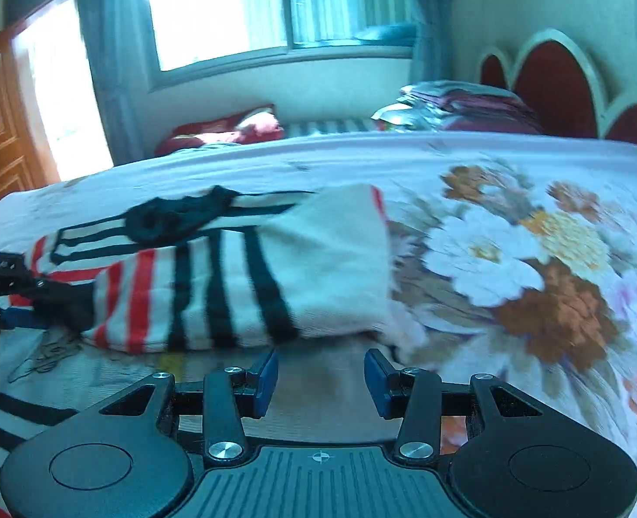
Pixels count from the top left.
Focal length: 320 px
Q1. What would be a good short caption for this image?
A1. Robot gripper at a striped sweater

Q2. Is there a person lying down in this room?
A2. No, nobody is visible in the photo.

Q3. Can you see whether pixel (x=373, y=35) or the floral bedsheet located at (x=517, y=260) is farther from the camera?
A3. pixel (x=373, y=35)

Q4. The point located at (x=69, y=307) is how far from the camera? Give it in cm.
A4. about 22.9cm

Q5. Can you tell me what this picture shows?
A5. A black robotic gripper faces a bed with a floral sheet, where a striped knitted garment lies partly folded, with pillows and a window behind it.

